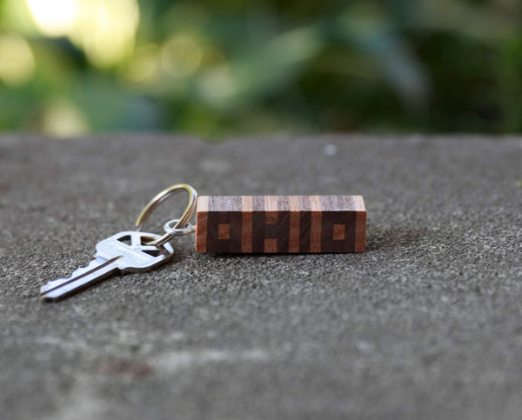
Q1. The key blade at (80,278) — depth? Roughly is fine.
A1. 31 cm

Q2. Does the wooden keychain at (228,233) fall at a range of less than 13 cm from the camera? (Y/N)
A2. N

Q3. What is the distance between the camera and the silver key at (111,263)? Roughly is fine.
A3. 32 cm

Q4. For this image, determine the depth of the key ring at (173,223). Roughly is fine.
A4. 35 cm

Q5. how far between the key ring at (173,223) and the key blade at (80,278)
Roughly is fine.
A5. 5 cm

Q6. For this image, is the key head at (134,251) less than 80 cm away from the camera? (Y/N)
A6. Y

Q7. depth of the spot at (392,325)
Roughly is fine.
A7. 29 cm

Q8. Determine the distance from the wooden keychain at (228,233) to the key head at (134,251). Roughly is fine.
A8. 3 cm

